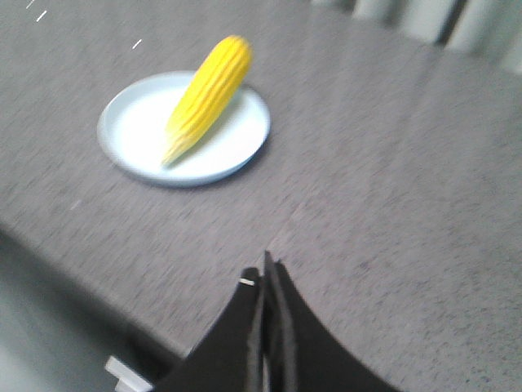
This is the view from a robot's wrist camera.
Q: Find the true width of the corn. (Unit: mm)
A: about 45 mm
